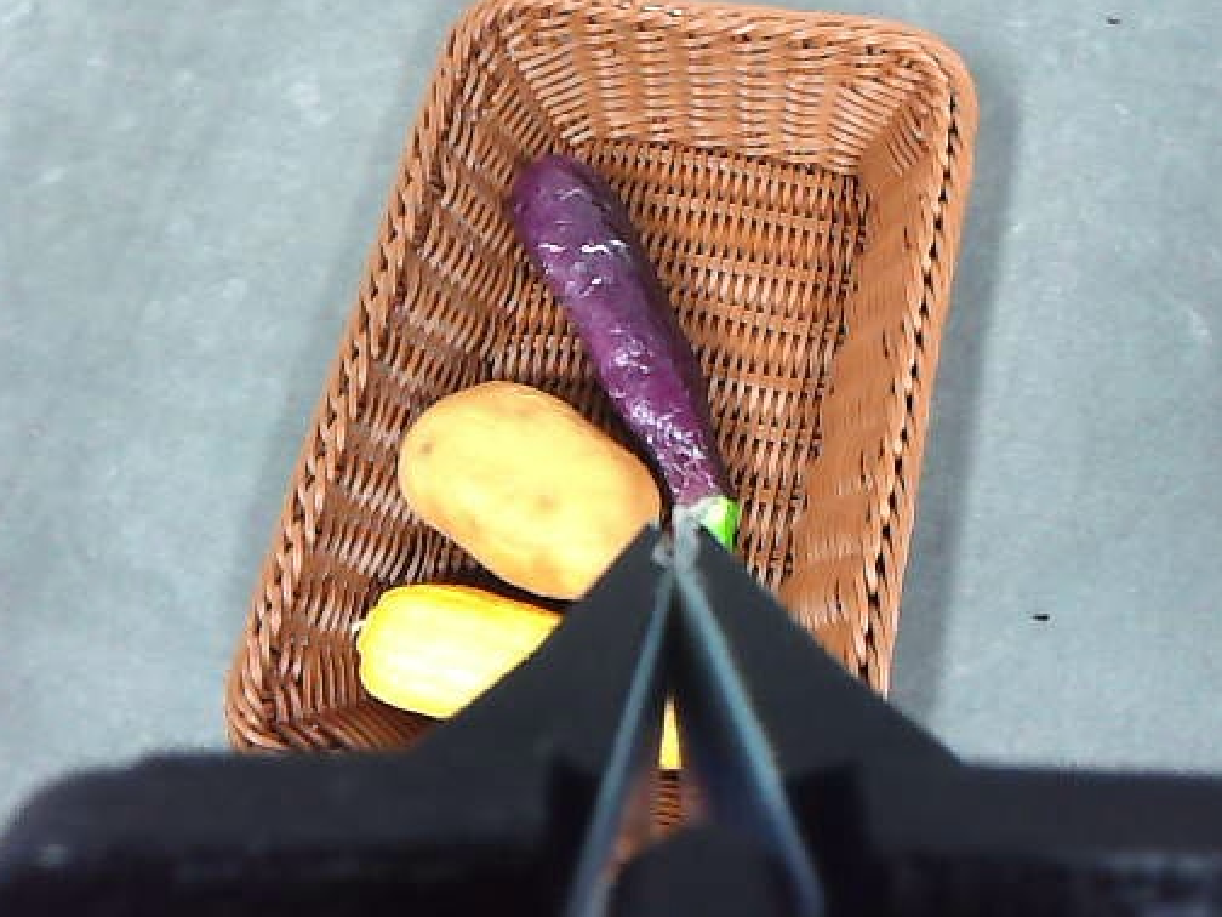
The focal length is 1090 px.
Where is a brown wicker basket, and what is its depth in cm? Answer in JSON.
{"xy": [747, 280], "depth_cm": 42.4}
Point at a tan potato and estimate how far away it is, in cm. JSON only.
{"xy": [524, 486], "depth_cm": 33.7}
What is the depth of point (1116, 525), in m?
0.386
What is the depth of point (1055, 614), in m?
0.378
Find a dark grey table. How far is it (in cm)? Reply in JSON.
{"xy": [112, 122], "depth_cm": 48.2}
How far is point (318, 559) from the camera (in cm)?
34.8
